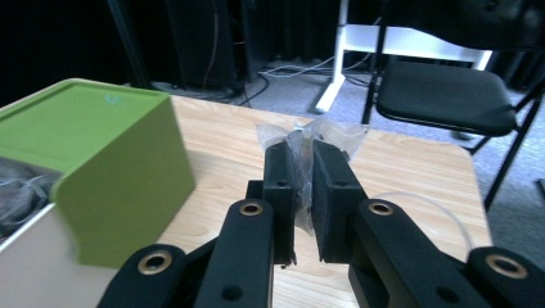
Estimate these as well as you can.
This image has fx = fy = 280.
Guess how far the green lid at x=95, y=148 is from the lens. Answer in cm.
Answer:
20.5 cm.
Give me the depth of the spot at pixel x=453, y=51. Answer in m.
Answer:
1.496 m.
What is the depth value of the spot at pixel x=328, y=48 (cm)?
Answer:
202.7 cm.
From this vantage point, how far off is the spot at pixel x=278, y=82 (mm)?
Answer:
1928 mm.
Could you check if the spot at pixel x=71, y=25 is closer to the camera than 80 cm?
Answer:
No.
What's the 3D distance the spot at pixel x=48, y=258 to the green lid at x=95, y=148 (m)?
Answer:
0.079 m.
